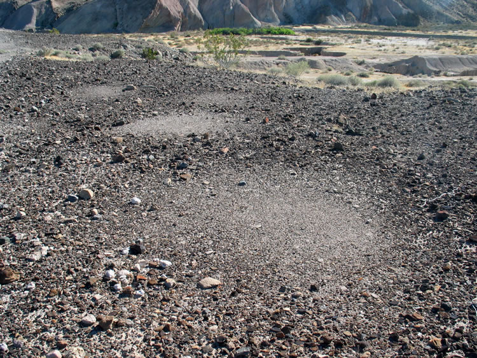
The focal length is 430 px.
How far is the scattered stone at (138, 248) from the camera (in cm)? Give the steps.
Edge pixels: (129, 249), (145, 249)
True span ≈ 16.1 cm
Apparent span = 145 - 129 = 16 px
Distance from the camera = focal length × true span / apparent span = 430 × 16.1 / 16 = 432.7 cm
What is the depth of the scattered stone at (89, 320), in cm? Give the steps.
Edge pixels: (81, 320), (96, 320)
True span ≈ 12.0 cm
Apparent span = 96 - 81 = 15 px
Distance from the camera = focal length × true span / apparent span = 430 × 12.0 / 15 = 344.0 cm
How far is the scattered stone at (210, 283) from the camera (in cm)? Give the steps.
Edge pixels: (197, 285), (220, 281)
True span ≈ 20.8 cm
Apparent span = √((220 - 197)² + (285 - 281)²) = 23 px
Distance from the camera = focal length × true span / apparent span = 430 × 20.8 / 23 = 388.9 cm
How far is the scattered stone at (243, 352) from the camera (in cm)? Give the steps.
Edge pixels: (234, 353), (250, 351)
True span ≈ 11.9 cm
Apparent span = √((250 - 234)² + (353 - 351)²) = 16 px
Distance from the camera = focal length × true span / apparent span = 430 × 11.9 / 16 = 319.8 cm
